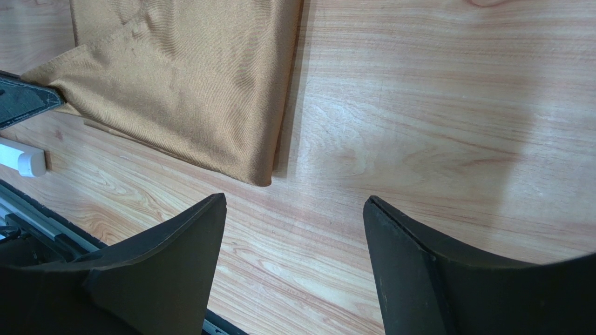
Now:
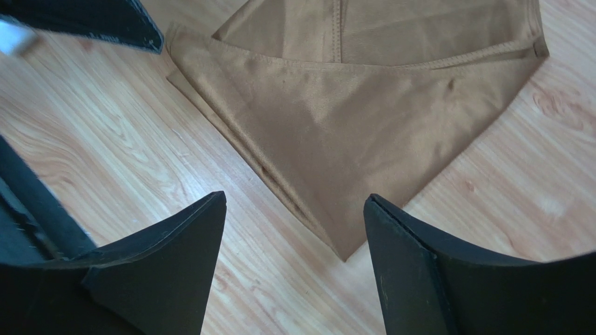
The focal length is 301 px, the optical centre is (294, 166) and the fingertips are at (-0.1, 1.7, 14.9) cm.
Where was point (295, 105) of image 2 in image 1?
[149, 61]
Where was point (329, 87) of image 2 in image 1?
[151, 26]
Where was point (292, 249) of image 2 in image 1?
[237, 197]
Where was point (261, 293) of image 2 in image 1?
[243, 252]
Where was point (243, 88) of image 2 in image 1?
[103, 85]
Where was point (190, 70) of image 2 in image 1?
[76, 101]
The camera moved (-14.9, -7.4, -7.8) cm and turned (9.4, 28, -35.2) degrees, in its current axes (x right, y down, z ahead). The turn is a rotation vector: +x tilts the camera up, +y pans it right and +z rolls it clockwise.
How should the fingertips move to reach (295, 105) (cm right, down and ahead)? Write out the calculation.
Match in image 1: (149, 61)
Lens distortion: small
Without the rotation = (149, 61) rotated by (-9.4, -28, 35.2) degrees = (46, -48)
Parallax in x = 46 - 295 = -249 px
Pixels from centre = 46 - 294 = -248 px
Depth = (focal length * move right - pixels from centre * move ahead) / parallax = (301 * (-14.9) - (-248) * (-7.8)) / (-249) = (-4484.9 - 1934.4) / (-249) = -6419.3 / (-249) = 25.8 cm
Right of the camera = (x - centre x) * depth / focal length = (295 - 294) * 25.8 / 301 = 0.1 cm
Down from the camera = (y - centre y) * depth / focal length = (105 - 166) * 25.8 / 301 = -5.2 cm
Offset = (right, down, depth) - fingertips = (0.1, -5.2, 25.8) - (-0.1, 1.7, 14.9) = (0.2, -6.9, 10.9) cm
Would the fingertips close on that exact spot? no
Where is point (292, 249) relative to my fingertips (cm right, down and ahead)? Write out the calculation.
Match in image 1: (237, 197)
Lens distortion: small
Without the rotation = (237, 197) rotated by (-9.4, -28, 35.2) degrees = (31, 157)
Parallax in x = 31 - 292 = -261 px
Pixels from centre = 31 - 294 = -263 px
Depth = (focal length * move right - pixels from centre * move ahead) / parallax = (301 * (-14.9) - (-263) * (-7.8)) / (-261) = (-4484.9 - 2051.4) / (-261) = -6536.3 / (-261) = 25.0 cm
Right of the camera = (x - centre x) * depth / focal length = (292 - 294) * 25.0 / 301 = -0.2 cm
Down from the camera = (y - centre y) * depth / focal length = (249 - 166) * 25.0 / 301 = 6.9 cm
Offset = (right, down, depth) - fingertips = (-0.2, 6.9, 25.0) - (-0.1, 1.7, 14.9) = (-0.1, 5.2, 10.1) cm
Would the fingertips close on that exact spot? no
